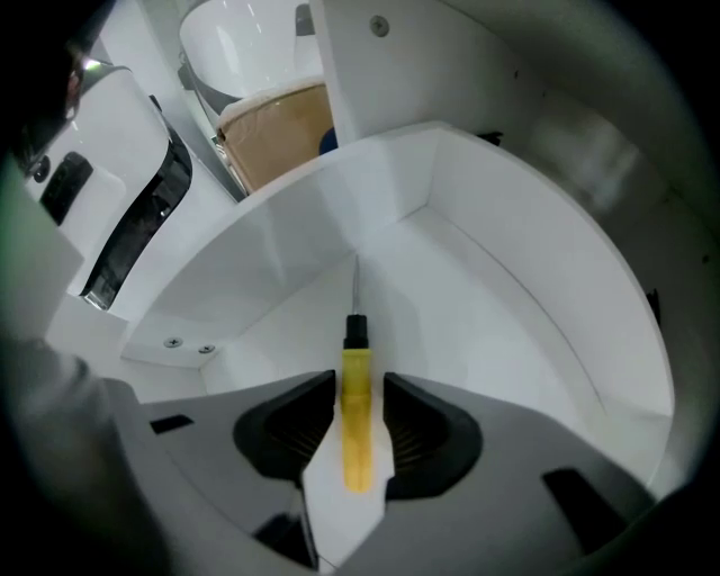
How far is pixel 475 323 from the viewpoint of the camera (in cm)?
9.9

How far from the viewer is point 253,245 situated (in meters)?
0.082

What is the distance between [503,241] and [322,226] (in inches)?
5.02

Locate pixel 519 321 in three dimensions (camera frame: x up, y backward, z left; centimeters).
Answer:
(-2.3, -9.4, -11.1)

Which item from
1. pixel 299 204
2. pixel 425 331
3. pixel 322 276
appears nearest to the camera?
pixel 299 204

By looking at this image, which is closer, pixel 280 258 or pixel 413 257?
pixel 280 258

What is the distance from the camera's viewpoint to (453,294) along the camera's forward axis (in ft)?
0.355

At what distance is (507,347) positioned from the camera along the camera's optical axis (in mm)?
90

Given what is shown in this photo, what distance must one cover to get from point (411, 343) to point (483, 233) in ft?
0.327

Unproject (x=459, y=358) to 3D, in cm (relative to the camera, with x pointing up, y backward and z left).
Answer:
(-4.3, -9.3, -6.0)

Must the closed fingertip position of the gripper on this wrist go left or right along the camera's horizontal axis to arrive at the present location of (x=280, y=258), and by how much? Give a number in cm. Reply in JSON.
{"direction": "left", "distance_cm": 4.4}

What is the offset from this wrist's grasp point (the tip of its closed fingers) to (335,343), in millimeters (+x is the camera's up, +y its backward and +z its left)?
(17, -1, 11)

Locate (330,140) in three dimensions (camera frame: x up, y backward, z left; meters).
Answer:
(0.170, -0.155, 0.037)

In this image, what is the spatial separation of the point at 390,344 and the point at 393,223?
96 mm

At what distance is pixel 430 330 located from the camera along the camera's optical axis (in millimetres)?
102

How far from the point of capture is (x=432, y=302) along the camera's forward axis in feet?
0.356

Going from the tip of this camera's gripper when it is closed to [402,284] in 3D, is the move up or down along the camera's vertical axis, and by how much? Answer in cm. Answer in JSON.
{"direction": "up", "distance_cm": 5.6}

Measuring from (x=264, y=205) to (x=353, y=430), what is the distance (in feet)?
0.474

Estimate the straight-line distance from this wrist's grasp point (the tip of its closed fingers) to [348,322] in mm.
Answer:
32

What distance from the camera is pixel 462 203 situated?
0.111 m

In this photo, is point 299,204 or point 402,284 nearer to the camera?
point 299,204

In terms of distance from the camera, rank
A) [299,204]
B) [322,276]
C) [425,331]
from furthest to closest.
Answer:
[322,276] > [425,331] > [299,204]

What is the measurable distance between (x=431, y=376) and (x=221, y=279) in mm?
137

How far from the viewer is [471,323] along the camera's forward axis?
100mm

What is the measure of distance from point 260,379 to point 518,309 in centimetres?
19.3

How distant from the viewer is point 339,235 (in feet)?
0.371
